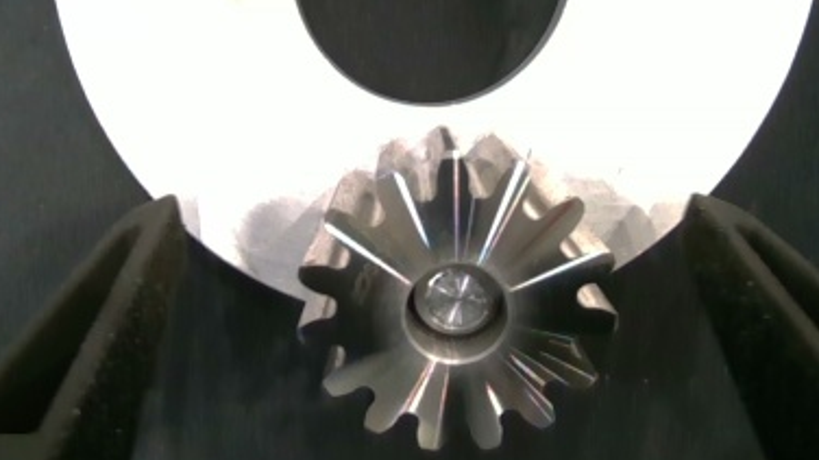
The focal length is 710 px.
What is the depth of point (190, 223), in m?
0.140
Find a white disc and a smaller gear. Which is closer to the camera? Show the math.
White disc: pixel (238, 120), depth ~ 13.3 cm
Smaller gear: pixel (456, 269), depth ~ 10.7 cm
Compare the depths: 10.7 < 13.3
Answer: smaller gear
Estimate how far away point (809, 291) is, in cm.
9.9
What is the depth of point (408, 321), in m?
0.109
